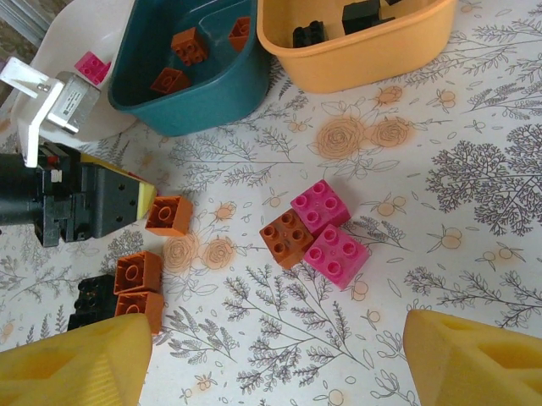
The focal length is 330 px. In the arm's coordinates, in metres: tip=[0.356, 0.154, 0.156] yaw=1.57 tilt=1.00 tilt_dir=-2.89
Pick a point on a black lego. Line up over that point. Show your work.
Black lego: at (93, 296)
Where the gripper would land: (359, 359)
Error right in the image ≈ -0.215 m
Error up in the image ≈ 0.057 m
Image right, in the arm's axes = (cos(yaw), sin(yaw)) = (cos(1.57), sin(1.57)) = (0.001, 1.000)
Image up, in the arm's axes = (-sin(yaw), cos(yaw)) = (-1.000, 0.001)
Move = error right × image right + error up × image up = -0.215 × (0.001, 1.000) + 0.057 × (-1.000, 0.001) = (-0.057, -0.215) m
Goal = tip + move = (0.356, 0.154) + (-0.057, -0.215) = (0.299, -0.061) m
Length of the move = √((-0.057)² + (-0.215)²) = 0.222 m
Lined up before the move (within 0.02 m)? 0.222 ≥ 0.02, so no
